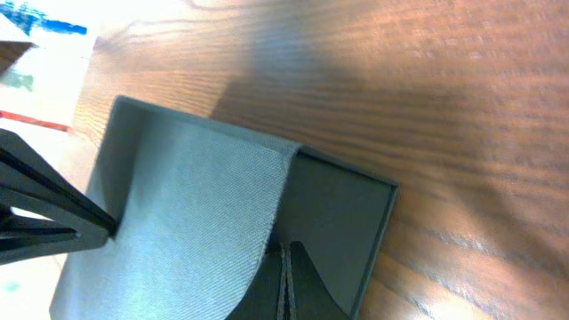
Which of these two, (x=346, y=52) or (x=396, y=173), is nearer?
(x=396, y=173)

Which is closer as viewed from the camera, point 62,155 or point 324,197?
point 324,197

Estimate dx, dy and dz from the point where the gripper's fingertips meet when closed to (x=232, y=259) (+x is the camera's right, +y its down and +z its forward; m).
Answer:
(-0.017, 0.000, 0.004)

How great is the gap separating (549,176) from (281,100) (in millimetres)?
158

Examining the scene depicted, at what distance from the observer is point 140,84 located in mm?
441

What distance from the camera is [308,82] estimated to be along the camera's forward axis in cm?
20.4

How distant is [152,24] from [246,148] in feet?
1.510

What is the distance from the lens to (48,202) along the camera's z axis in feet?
0.481

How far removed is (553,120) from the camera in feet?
0.365

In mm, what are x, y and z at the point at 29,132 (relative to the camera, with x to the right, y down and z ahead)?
(-799, -81, 906)

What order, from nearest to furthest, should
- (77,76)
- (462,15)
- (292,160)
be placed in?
(292,160) → (462,15) → (77,76)

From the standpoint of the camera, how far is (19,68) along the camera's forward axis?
85.0 cm

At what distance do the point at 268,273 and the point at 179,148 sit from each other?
88mm

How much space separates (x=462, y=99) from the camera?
0.441 ft

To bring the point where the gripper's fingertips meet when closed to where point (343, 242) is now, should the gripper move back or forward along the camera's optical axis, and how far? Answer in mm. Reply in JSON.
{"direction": "forward", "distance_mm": 27}

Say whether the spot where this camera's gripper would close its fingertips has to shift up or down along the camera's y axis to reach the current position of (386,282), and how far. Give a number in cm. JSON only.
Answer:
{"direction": "down", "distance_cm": 2.6}

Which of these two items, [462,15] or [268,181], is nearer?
[268,181]

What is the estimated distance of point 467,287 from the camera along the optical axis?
11.9 centimetres

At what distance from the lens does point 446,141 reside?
0.135 meters

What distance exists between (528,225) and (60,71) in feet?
3.843

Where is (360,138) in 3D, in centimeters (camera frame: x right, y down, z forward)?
(4.5, -1.2, 16.6)

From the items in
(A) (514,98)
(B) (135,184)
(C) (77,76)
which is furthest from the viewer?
(C) (77,76)

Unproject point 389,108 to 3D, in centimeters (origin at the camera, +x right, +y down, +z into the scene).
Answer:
(5.9, -2.7, 15.8)

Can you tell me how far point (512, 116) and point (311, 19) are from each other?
0.148 m

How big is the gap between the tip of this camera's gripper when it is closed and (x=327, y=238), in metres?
0.027

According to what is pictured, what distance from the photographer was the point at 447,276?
0.407 ft

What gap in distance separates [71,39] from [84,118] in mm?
442
